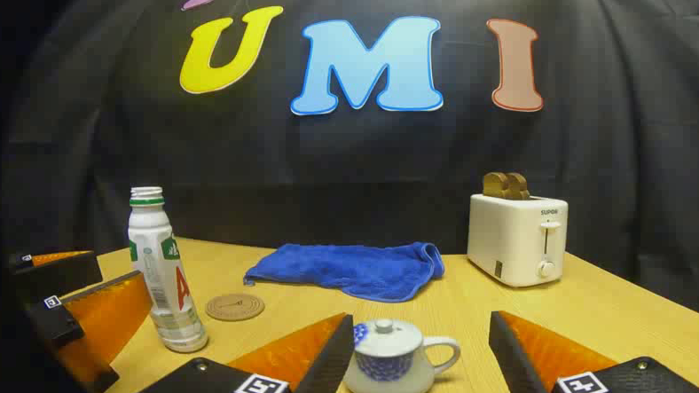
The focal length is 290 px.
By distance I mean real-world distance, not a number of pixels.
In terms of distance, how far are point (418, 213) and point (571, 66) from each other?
2.265 ft

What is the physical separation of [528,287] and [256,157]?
68.0 centimetres

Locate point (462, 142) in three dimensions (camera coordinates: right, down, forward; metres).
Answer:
(0.270, -0.152, 0.636)

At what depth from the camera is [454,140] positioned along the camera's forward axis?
0.637 meters

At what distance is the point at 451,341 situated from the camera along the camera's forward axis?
20.3 cm

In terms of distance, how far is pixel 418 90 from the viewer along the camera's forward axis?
62.8 cm

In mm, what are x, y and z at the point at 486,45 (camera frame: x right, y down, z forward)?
(344, -473, 600)

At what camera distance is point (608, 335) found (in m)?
0.187

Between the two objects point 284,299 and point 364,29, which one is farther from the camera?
point 364,29

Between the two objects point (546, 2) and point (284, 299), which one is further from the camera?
point (546, 2)

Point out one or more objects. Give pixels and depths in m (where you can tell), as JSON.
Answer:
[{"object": "water bottle", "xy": [162, 274]}, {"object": "coaster", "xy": [235, 306], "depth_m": 0.380}, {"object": "teapot", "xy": [393, 361], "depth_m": 0.176}]

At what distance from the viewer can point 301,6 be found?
2.094ft

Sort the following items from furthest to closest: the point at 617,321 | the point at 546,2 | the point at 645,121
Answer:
1. the point at 546,2
2. the point at 645,121
3. the point at 617,321

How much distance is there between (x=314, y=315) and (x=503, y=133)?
2.070ft

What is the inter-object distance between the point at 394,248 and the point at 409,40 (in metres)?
0.586

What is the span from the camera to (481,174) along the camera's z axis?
2.103 ft

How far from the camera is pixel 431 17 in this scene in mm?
608

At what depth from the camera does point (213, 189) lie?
2.361 ft
